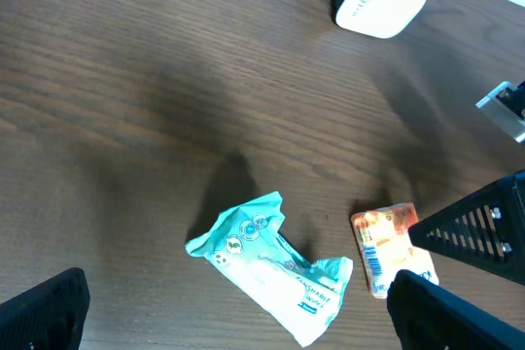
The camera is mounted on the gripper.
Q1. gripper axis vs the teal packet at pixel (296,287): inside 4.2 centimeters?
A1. no

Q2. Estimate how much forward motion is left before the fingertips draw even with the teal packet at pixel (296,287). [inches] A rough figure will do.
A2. 3 inches

